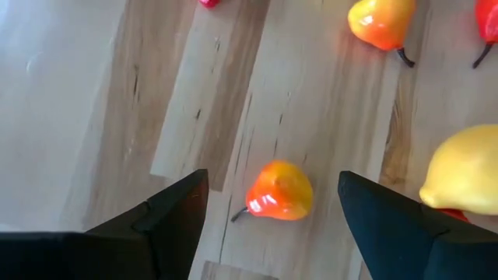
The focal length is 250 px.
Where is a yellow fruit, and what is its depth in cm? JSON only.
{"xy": [467, 171], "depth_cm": 11.6}
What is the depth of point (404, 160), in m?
0.149
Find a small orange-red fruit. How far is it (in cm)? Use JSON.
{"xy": [280, 190], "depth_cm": 12.1}
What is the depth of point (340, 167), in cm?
14.8
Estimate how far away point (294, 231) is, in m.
0.145
